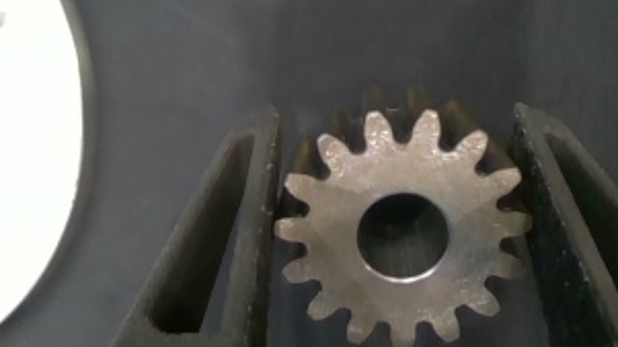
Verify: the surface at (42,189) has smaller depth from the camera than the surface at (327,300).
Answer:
No.
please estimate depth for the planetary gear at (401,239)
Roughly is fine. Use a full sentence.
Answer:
The scene depth at the planetary gear at (401,239) is 118 mm.
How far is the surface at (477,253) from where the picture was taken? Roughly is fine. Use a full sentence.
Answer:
The distance from the camera to the surface at (477,253) is 106 mm.
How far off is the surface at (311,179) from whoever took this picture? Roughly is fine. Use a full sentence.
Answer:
The surface at (311,179) lies at roughly 105 mm from the camera.
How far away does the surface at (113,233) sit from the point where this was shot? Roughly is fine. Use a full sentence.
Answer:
From the look of it, the surface at (113,233) is 159 mm from the camera.
